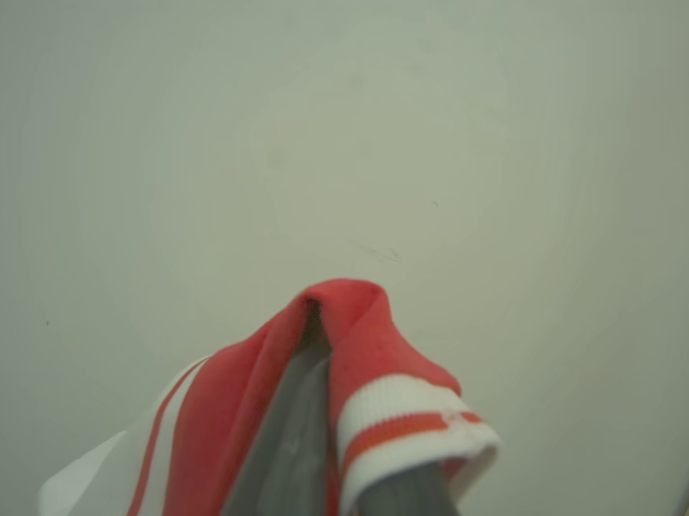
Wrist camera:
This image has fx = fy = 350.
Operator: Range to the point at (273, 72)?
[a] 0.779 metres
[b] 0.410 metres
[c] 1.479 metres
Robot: b
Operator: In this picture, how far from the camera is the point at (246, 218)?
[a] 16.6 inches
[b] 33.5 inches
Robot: a
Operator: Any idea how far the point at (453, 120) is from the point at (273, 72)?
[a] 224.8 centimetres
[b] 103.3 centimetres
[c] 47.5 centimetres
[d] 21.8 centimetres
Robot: d
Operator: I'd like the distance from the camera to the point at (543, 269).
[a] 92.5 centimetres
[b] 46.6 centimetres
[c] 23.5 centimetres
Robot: b
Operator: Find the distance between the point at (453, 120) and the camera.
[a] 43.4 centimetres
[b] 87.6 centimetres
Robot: a
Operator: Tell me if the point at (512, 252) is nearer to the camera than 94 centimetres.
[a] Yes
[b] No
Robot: a
